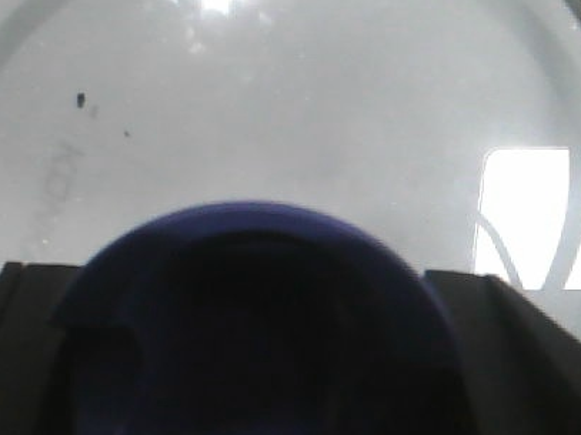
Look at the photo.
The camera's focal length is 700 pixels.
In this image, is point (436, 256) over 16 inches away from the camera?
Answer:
no
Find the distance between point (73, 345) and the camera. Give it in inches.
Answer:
It's roughly 3.6 inches from the lens.
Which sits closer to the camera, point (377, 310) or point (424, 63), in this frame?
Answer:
Point (377, 310), by the look of it.
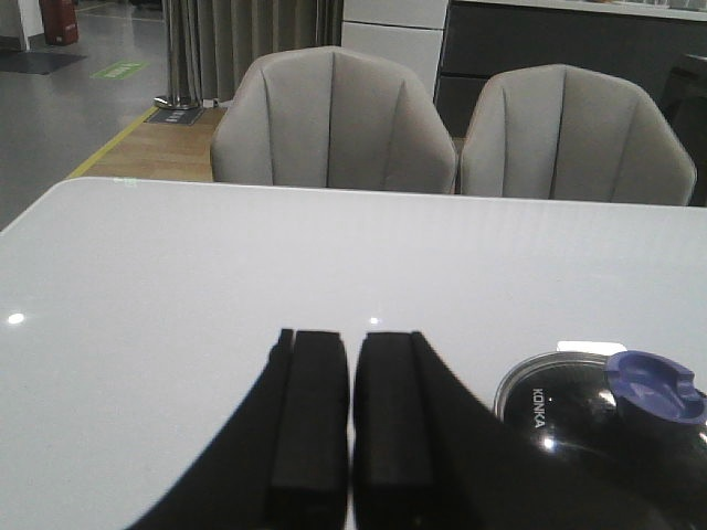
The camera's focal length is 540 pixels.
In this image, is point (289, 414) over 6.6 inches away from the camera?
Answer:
no
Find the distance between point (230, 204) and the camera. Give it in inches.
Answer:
It's roughly 31.5 inches from the lens.
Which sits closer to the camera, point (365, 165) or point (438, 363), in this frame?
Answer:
Point (438, 363), by the look of it.
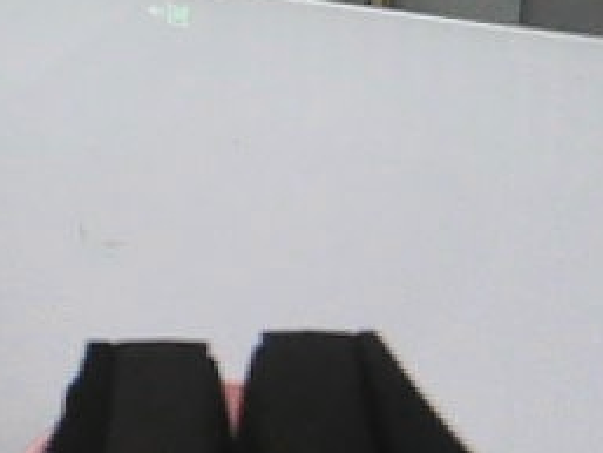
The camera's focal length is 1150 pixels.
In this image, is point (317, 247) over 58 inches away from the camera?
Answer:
no
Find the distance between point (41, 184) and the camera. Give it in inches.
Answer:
It's roughly 25.9 inches from the lens.
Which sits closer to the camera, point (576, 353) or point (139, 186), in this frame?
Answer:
Point (576, 353), by the look of it.
